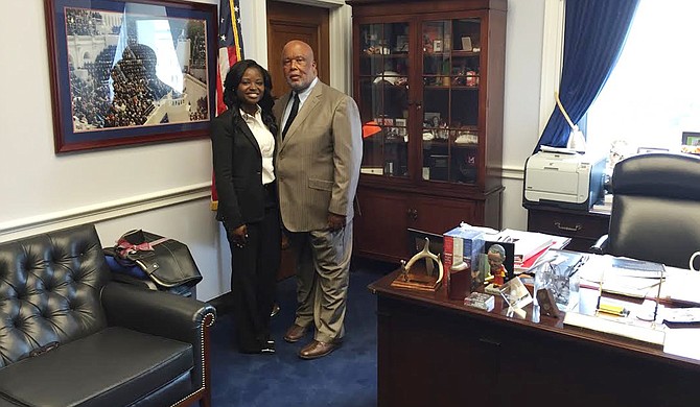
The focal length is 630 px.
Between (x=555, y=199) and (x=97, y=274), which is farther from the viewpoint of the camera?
(x=555, y=199)

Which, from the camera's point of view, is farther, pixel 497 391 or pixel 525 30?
pixel 525 30

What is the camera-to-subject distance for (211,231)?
148 inches

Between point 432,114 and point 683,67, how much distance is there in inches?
60.1

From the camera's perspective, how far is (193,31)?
136 inches

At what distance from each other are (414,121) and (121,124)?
6.17ft

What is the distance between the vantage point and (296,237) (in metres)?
3.38

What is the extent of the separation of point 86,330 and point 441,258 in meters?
1.52

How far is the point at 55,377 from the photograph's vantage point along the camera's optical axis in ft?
7.33

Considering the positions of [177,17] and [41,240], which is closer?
[41,240]

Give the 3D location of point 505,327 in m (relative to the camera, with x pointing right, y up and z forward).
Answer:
(0.51, -0.41, 2.08)

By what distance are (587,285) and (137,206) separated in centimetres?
221

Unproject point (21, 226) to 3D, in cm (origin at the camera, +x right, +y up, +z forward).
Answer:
(-144, -10, 276)

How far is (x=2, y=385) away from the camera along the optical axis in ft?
7.23

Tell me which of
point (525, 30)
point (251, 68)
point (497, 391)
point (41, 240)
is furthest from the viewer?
point (525, 30)

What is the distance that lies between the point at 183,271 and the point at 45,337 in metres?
0.62

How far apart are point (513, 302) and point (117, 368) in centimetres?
143

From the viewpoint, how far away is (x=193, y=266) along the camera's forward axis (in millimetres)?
2916

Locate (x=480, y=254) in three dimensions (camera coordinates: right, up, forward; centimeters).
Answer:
(47, -18, 227)

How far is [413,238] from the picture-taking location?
236 cm

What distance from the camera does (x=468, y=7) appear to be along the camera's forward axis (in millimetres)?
3846

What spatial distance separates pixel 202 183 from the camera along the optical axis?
363 cm

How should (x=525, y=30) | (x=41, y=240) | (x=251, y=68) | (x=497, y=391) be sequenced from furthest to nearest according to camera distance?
(x=525, y=30) > (x=251, y=68) > (x=41, y=240) > (x=497, y=391)
